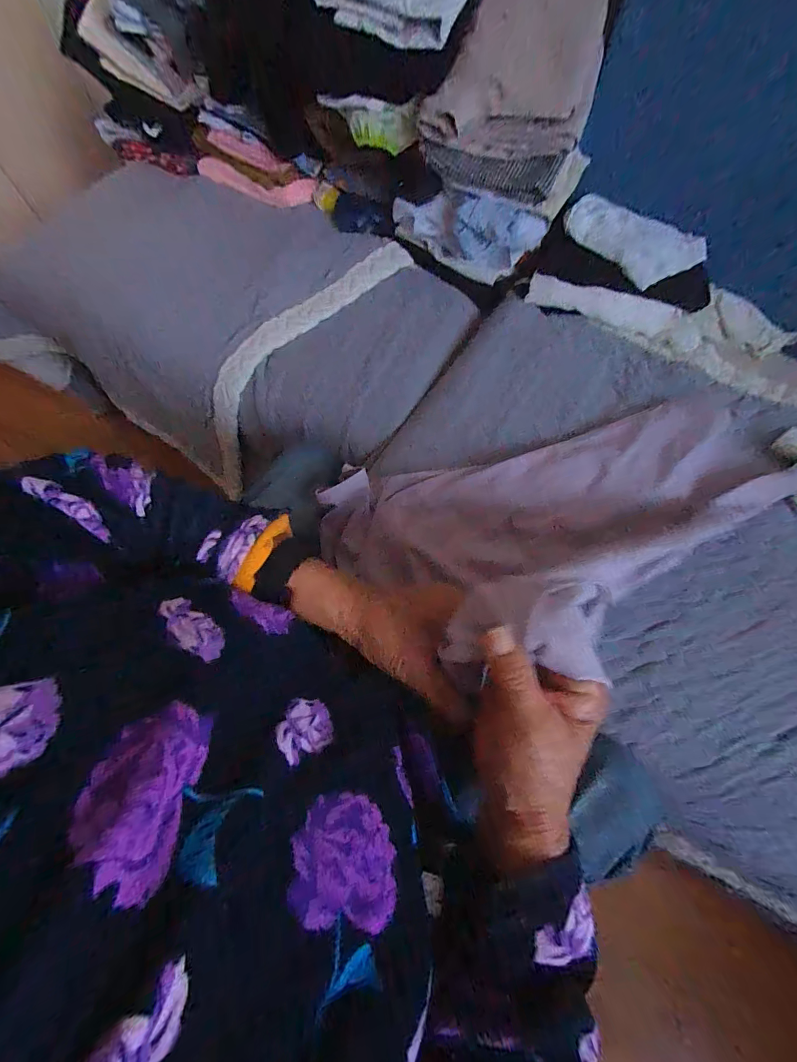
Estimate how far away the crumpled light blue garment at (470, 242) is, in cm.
62.5
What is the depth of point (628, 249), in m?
0.56
